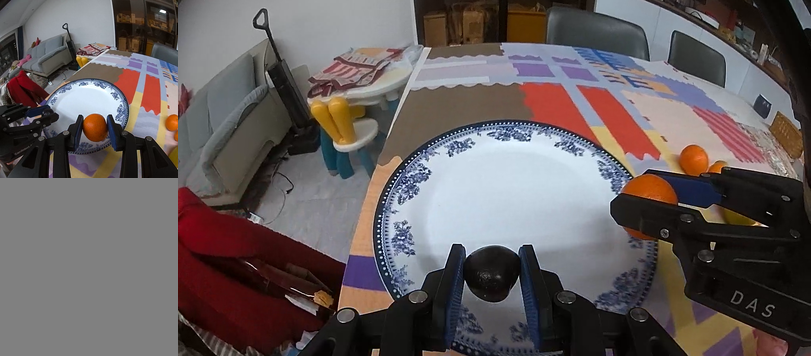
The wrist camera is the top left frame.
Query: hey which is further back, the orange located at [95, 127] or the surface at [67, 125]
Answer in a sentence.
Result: It's the surface at [67, 125].
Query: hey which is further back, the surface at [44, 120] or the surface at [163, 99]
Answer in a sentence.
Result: It's the surface at [163, 99].
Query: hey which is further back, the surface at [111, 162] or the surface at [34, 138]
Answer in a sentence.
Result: It's the surface at [111, 162].
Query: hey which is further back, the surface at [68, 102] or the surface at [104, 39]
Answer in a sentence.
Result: It's the surface at [104, 39].
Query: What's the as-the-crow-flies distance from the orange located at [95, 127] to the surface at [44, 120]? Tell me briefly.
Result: Around 88 mm.
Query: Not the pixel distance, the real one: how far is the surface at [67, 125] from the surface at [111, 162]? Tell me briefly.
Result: 120 mm or so.
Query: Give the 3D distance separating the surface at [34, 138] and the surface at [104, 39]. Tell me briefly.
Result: Looks like 1686 mm.
